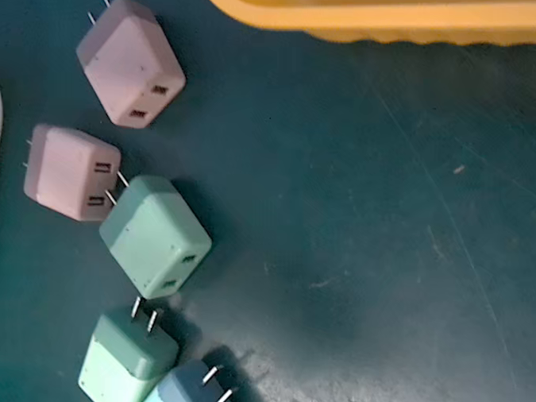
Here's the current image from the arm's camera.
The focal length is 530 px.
**Question:** Is the pink plug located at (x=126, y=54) too wide for the jaws at an opening of 2 centimetres?
**Answer:** yep

**Question:** Determine whether the pink plug must move left or right to become horizontally centred in the image.
**Answer:** right

